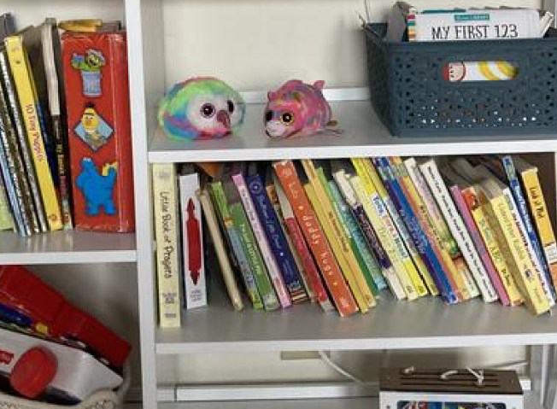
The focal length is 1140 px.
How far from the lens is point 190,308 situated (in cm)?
149

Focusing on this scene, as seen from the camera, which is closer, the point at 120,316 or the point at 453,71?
the point at 453,71

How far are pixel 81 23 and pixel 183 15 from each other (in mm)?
207

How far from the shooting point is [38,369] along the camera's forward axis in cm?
146

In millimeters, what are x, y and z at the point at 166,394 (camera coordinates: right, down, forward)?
(-171, 290, 1721)

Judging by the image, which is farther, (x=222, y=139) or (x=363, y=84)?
(x=363, y=84)

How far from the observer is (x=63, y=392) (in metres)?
1.51

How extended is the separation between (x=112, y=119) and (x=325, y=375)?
0.63 meters

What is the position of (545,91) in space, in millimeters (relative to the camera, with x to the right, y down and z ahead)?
(316, -133, 1371)

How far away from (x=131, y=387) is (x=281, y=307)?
0.40 m

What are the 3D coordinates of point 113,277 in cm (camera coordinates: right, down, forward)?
(-25, 11, 174)

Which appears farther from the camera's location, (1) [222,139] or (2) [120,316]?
(2) [120,316]

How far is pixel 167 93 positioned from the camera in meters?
1.47

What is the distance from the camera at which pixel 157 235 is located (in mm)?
1399

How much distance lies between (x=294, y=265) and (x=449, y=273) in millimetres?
202

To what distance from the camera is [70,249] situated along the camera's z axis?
134cm

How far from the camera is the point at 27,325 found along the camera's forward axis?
1.56m

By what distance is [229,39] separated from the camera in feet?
5.43

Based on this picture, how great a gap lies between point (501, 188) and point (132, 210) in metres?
0.46

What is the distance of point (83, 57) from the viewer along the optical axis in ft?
4.42

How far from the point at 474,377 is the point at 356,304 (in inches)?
8.8
